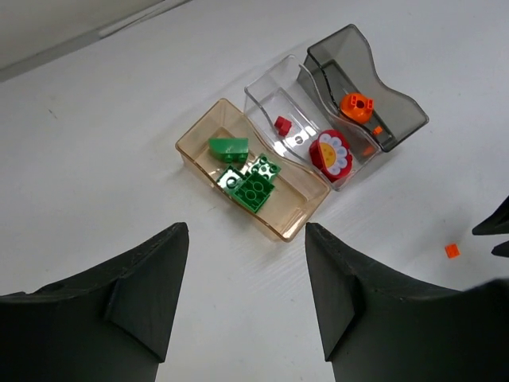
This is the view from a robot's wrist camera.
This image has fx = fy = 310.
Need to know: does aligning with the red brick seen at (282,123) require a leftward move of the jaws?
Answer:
no
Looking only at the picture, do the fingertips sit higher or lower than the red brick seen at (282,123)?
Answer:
lower
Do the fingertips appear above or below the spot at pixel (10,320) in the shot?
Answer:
above
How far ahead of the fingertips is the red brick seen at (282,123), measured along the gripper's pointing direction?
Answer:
247 mm
